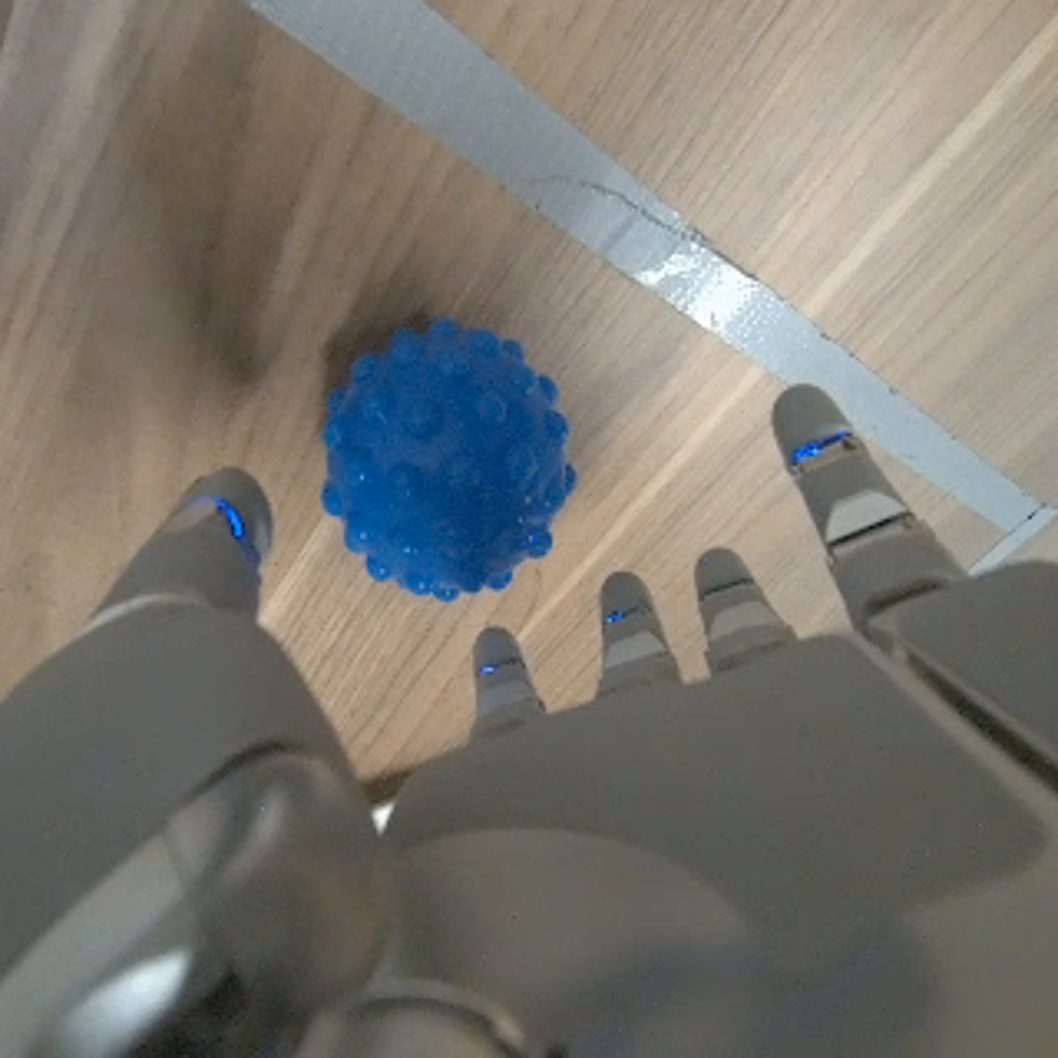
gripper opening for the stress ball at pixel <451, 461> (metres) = 0.056
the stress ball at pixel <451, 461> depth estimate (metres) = 0.157
